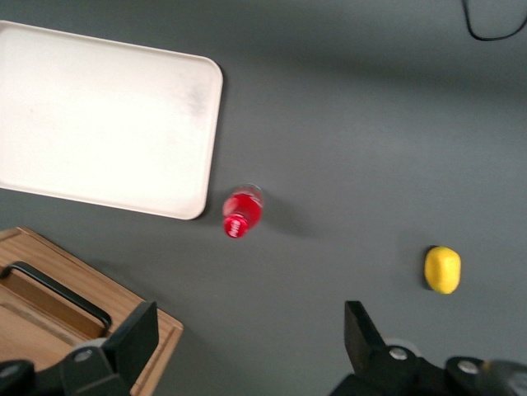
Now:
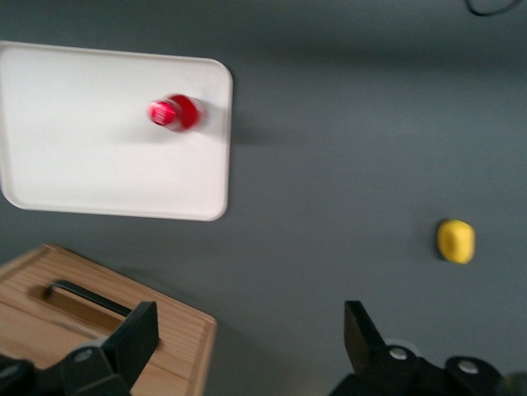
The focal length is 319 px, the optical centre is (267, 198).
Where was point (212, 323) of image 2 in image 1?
[178, 329]
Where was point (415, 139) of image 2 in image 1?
[406, 159]
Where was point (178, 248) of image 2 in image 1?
[152, 246]
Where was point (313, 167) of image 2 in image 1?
[298, 177]
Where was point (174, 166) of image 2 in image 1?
[157, 160]
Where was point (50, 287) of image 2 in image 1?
[9, 269]
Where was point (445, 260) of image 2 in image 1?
[429, 288]
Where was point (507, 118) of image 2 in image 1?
[503, 146]
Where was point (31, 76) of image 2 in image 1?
[26, 57]
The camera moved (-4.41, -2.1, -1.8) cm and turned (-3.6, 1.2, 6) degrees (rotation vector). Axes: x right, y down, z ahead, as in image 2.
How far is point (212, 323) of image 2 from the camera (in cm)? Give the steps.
Match in image 1: (178, 329)
Lens distortion: small
Without the rotation = (178, 329) rotated by (3.6, -1.2, -6) degrees = (186, 315)
Shift in x = 186 - 212 = -26 px
Pixels from centre = 186 - 267 = -81 px
Depth = (focal length * move right - pixels from centre * move ahead) / shift = (319 * (-4.41) - (-81) * (-1.8)) / (-26) = (-1406.79 - 145.8) / (-26) = -1552.59 / (-26) = 59.7 cm
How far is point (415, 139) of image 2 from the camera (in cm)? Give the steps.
Match in image 1: (406, 159)
Lens distortion: small
Without the rotation = (406, 159) rotated by (3.6, -1.2, -6) degrees = (394, 125)
Shift in x = 394 - 415 = -21 px
Pixels from centre = 394 - 267 = 127 px
Depth = (focal length * move right - pixels from centre * move ahead) / shift = (319 * (-4.41) - 127 * (-1.8)) / (-21) = (-1406.79 - (-228.6)) / (-21) = -1178.19 / (-21) = 56.1 cm
